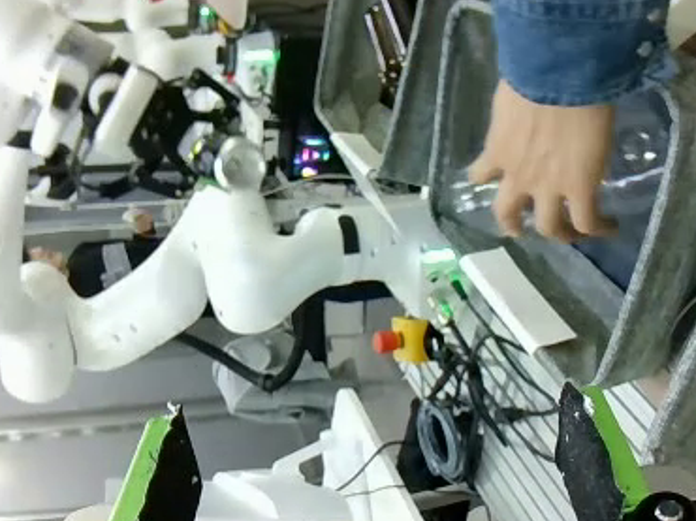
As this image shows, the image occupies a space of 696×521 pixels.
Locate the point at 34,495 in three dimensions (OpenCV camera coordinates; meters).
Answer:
(-1.542, 1.160, 3.008)

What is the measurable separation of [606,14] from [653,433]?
0.781ft

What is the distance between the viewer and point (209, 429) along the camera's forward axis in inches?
140.02

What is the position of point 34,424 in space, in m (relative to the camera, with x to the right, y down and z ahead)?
(-1.666, 0.872, 3.328)

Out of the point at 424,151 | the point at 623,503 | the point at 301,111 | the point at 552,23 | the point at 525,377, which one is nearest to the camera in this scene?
the point at 623,503

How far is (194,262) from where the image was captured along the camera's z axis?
34.76 inches

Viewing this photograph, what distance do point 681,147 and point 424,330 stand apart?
2.615 feet

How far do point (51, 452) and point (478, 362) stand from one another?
115.84 inches

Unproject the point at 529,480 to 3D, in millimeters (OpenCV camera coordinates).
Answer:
(255, 309, 909)

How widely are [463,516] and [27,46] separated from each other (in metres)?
0.964

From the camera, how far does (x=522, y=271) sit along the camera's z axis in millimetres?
571

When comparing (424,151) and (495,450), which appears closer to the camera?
(424,151)

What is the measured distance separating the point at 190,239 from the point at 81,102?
322 millimetres

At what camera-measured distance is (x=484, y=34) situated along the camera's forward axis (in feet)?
1.880

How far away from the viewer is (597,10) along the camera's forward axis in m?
0.279

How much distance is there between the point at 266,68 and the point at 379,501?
4.122 ft

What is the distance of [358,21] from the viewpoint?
34.52 inches

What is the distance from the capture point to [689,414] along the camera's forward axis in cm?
37.0

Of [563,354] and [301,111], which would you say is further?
[301,111]

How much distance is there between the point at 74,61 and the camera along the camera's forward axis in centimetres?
58.8

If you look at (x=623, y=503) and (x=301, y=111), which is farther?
(x=301, y=111)

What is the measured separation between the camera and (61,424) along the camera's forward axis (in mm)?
3377

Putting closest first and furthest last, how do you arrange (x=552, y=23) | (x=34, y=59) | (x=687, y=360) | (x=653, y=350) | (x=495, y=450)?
(x=552, y=23) → (x=687, y=360) → (x=653, y=350) → (x=34, y=59) → (x=495, y=450)
